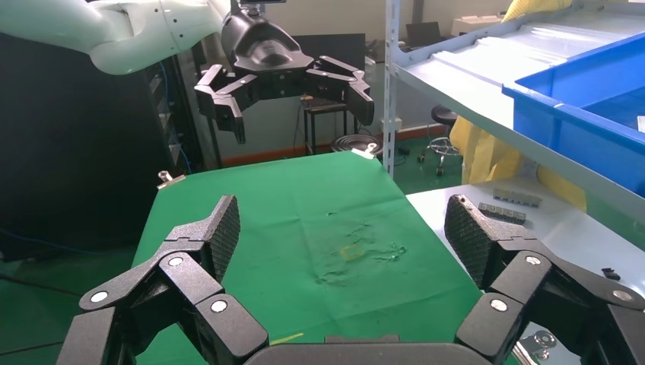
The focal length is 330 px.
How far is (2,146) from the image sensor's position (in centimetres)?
149.3

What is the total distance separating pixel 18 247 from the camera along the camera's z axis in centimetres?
175.5

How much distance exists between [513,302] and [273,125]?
8.227ft

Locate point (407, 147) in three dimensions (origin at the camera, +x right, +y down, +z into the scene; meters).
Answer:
(0.666, -0.308, 2.675)

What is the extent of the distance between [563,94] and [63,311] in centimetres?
205.7

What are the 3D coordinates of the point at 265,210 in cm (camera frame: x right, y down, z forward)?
(-13.5, 5.5, 75.3)

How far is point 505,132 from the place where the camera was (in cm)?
42.6

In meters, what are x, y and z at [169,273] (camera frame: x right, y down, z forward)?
(-0.045, 0.025, 0.096)

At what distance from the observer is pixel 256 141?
8.346 feet

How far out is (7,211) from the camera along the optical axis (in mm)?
1647

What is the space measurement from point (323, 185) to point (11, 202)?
1.749 meters

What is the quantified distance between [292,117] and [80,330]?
8.188 ft

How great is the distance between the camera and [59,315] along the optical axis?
1550 mm

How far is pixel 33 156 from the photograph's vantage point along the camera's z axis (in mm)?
1541

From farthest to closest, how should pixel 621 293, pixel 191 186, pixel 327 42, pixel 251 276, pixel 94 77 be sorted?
pixel 327 42, pixel 94 77, pixel 191 186, pixel 251 276, pixel 621 293

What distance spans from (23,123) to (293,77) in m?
1.731

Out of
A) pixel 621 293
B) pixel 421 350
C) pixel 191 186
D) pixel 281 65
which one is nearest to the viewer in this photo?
pixel 421 350

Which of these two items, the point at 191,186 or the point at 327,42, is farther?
the point at 327,42

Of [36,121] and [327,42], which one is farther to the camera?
[327,42]

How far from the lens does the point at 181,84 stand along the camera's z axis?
2.111 metres

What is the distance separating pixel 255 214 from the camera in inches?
29.30

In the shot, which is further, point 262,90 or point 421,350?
point 262,90

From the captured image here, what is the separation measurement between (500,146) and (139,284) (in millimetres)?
1039
